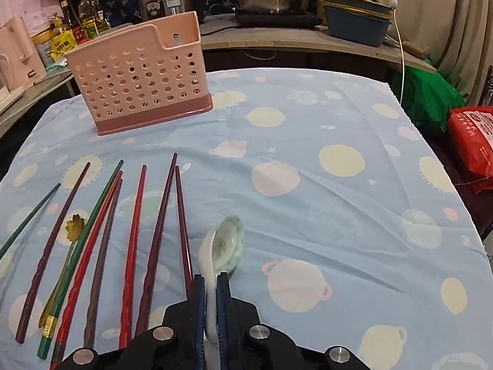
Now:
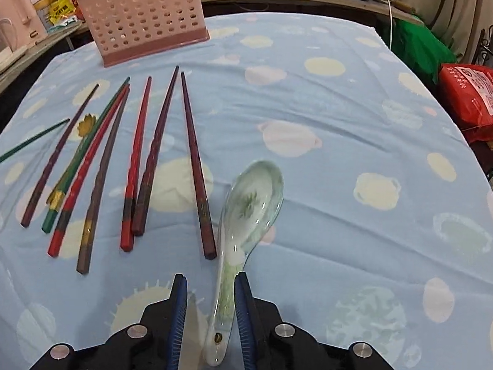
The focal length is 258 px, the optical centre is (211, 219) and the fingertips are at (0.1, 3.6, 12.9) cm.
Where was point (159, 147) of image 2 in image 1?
[153, 284]
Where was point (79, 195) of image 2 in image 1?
[70, 331]
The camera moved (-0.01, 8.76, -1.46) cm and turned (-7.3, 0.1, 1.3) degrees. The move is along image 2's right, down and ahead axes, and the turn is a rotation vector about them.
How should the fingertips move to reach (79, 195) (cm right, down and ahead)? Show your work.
Same point in image 1: (70, 331)
Lens distortion: too large to triangulate
Estimated depth ≈ 20.0 cm
Right of the camera ≈ -11.4 cm
Down from the camera ≈ -2.0 cm
From the fingertips = (right, down, depth) - fingertips = (-11.4, -2.0, 20.0) - (0.1, 3.6, 12.9) = (-11.5, -5.6, 7.1) cm
Between the fingers? no
